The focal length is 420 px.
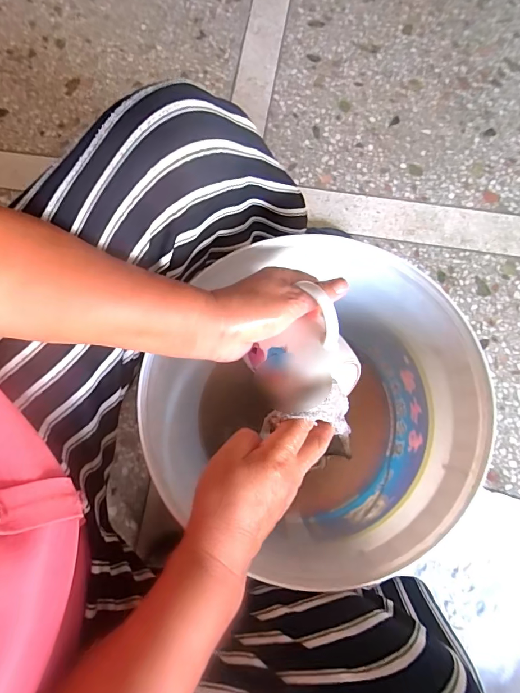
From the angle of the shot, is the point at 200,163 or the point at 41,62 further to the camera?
the point at 41,62

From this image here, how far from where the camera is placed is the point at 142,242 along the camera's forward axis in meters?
0.312

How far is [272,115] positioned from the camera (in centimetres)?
83.9

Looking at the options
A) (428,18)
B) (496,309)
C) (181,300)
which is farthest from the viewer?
(428,18)

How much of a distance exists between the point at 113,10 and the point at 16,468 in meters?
1.066

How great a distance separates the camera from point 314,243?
1.271 feet

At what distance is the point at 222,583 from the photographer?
0.855 ft

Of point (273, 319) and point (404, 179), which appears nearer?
point (273, 319)

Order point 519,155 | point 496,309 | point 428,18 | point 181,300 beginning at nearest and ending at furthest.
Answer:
point 181,300 < point 496,309 < point 519,155 < point 428,18

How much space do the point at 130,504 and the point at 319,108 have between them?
0.815 metres

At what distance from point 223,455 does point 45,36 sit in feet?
3.435

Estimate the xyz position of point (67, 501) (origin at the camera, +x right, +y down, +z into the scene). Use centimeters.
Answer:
(-12.3, 9.9, 26.8)

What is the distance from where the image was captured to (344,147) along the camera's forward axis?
81.9 cm

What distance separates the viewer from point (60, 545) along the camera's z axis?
0.251m

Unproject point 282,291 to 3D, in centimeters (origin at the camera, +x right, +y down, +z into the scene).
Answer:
(1.8, -4.2, 32.4)

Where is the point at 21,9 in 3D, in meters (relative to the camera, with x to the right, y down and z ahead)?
(-0.523, -0.738, 0.922)

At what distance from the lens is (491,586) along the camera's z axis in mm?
637

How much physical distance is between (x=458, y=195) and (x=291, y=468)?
27.84 inches

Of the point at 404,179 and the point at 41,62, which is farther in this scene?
the point at 41,62

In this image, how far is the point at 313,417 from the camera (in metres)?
0.306

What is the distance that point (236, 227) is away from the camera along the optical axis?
1.322 ft

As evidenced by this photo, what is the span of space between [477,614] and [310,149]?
2.747ft

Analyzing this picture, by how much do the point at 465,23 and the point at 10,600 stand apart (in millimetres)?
1189
